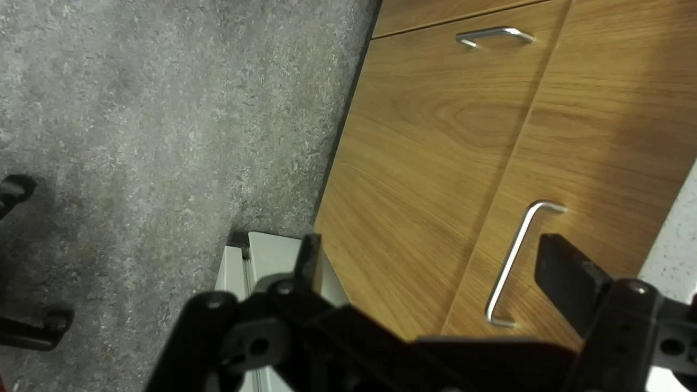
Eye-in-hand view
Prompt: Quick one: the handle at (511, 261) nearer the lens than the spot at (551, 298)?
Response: No.

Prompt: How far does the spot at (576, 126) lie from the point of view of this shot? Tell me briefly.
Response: 31 cm.

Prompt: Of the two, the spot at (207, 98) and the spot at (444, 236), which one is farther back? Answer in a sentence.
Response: The farther one is the spot at (207, 98).

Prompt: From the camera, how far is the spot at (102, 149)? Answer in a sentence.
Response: The depth is 90 cm.

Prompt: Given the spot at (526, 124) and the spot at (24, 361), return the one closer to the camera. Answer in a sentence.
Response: I'd say the spot at (526, 124).

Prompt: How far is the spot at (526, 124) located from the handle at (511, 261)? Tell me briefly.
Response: Just about 13 cm.

